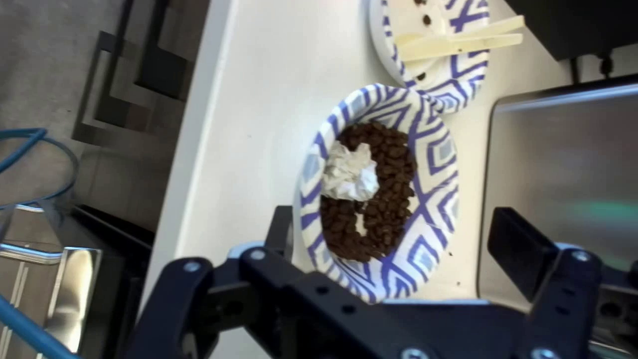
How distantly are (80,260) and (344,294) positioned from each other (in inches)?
6.96

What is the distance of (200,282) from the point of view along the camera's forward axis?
0.327ft

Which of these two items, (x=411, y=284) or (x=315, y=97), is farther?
(x=411, y=284)

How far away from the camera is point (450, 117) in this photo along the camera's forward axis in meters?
0.357

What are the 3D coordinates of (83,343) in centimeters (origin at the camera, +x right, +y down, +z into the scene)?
(-12.8, 8.7, 19.7)

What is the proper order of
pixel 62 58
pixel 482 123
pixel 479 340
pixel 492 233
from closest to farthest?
pixel 479 340 → pixel 492 233 → pixel 482 123 → pixel 62 58

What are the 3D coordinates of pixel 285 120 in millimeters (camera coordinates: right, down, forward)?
(-23, -38, 232)

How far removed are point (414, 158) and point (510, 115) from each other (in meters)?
0.156

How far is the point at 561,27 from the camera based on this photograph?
18.27 inches

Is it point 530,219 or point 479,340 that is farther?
point 530,219

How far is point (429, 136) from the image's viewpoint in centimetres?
28.6

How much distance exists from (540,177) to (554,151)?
0.026 meters

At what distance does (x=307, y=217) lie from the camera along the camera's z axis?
20.7 cm

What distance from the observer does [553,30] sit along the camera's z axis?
47.2 cm

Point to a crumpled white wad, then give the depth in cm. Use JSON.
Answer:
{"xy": [351, 175], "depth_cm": 24.9}

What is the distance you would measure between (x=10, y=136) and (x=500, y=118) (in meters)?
0.944

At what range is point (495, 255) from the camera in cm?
15.5

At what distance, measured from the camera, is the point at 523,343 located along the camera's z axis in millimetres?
71
